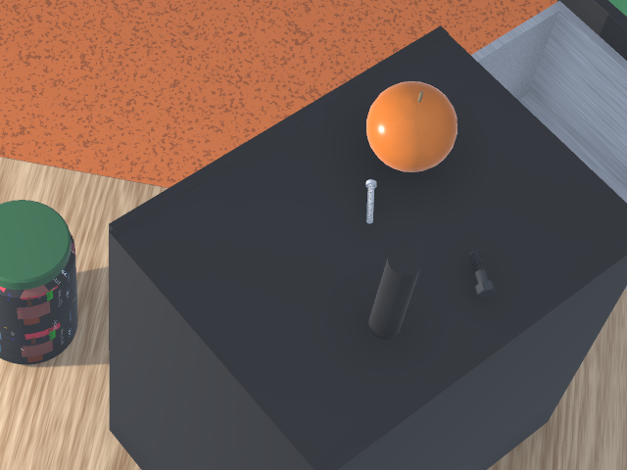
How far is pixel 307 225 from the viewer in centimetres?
104.1

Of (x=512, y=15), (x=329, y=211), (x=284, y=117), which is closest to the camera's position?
(x=329, y=211)

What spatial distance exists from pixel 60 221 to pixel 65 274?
4.5 centimetres

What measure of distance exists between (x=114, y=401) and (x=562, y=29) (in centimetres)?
49.5

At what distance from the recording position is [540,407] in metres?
1.27

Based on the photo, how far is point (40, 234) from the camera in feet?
4.00

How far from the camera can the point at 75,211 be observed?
140.9 cm

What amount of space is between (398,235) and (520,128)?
14.2 cm

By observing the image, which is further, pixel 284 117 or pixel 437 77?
pixel 284 117

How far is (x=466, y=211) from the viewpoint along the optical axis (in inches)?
41.89

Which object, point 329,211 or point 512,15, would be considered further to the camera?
point 512,15

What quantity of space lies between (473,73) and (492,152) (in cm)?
7.5

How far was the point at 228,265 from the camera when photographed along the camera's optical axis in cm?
101.5

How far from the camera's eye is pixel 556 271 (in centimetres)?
104.4

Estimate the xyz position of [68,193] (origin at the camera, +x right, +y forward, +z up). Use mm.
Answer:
(-238, 1419, 40)

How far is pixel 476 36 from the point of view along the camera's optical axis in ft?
8.49

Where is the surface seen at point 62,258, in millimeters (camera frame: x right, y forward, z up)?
(-208, 1210, -20)
